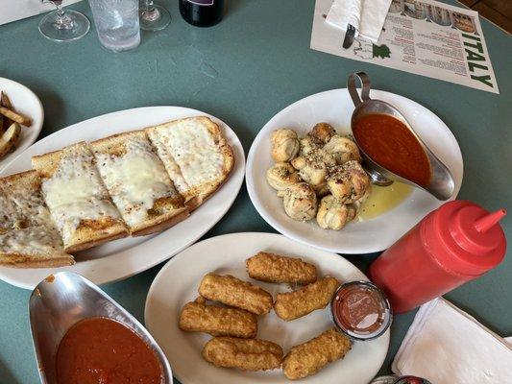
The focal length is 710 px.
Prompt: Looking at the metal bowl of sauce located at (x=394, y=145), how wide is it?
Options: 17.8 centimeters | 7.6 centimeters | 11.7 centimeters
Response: 7.6 centimeters

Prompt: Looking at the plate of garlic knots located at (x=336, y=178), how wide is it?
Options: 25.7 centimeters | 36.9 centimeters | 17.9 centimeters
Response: 25.7 centimeters

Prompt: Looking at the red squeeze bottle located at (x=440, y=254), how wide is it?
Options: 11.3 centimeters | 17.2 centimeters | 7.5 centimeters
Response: 7.5 centimeters

